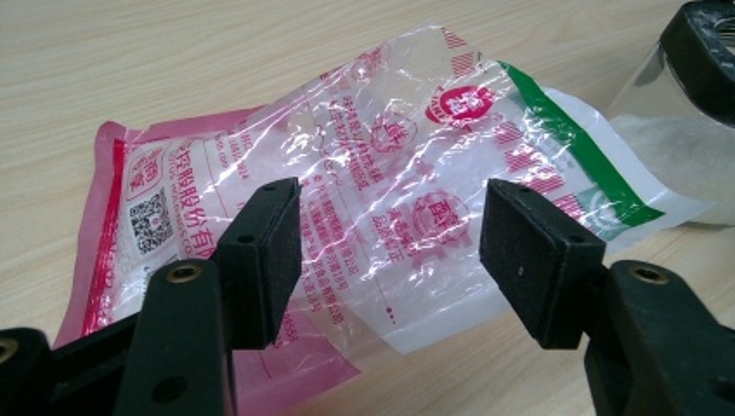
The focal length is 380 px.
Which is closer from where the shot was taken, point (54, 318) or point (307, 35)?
point (54, 318)

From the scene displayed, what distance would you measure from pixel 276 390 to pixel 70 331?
0.08m

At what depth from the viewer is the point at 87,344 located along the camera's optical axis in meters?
0.07

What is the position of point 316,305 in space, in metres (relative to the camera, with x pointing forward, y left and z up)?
(0.121, 0.016, -0.032)

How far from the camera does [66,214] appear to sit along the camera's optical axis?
181mm

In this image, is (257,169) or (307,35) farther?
(307,35)

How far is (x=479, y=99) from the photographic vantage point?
0.15 m

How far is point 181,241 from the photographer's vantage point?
0.14m

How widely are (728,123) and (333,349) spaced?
0.551 ft

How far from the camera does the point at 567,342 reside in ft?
0.26

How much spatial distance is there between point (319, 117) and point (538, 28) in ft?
0.85

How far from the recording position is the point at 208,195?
141 millimetres

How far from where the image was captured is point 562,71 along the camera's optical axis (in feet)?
0.91

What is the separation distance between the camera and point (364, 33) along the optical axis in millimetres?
291

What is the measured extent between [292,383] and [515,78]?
14.6 centimetres

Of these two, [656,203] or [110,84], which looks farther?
[110,84]

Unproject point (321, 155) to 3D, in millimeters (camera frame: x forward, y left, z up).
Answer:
(149, 17, 21)

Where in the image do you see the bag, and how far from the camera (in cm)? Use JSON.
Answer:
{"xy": [364, 215], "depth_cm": 13.3}
